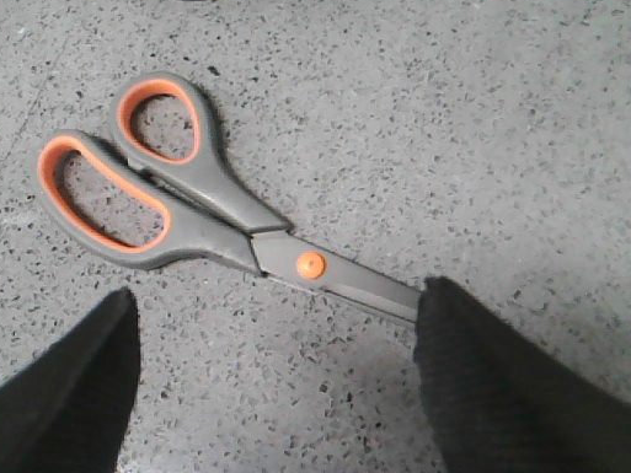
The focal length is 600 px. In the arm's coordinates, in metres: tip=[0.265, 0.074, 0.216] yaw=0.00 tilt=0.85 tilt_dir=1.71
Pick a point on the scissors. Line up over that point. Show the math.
Scissors: at (217, 221)
Where the gripper would land: (332, 392)
Offset right in the image ~ -0.039 m
Offset up in the image ~ 0.061 m
Image right, in the arm's axes = (cos(yaw), sin(yaw)) = (cos(0.00), sin(0.00)) = (1.000, 0.000)
Image up, in the arm's axes = (-sin(yaw), cos(yaw)) = (0.000, 1.000)
Move = offset right * image right + offset up * image up = -0.039 * (1.000, 0.000) + 0.061 * (0.000, 1.000) = (-0.039, 0.061) m
New position = tip + move = (0.265, 0.074) + (-0.039, 0.061) = (0.226, 0.135) m
Length of the move = sqrt((-0.039)**2 + 0.061**2) = 0.072 m
Already lined up (within 0.02 m)? 0.072 >= 0.02, so no
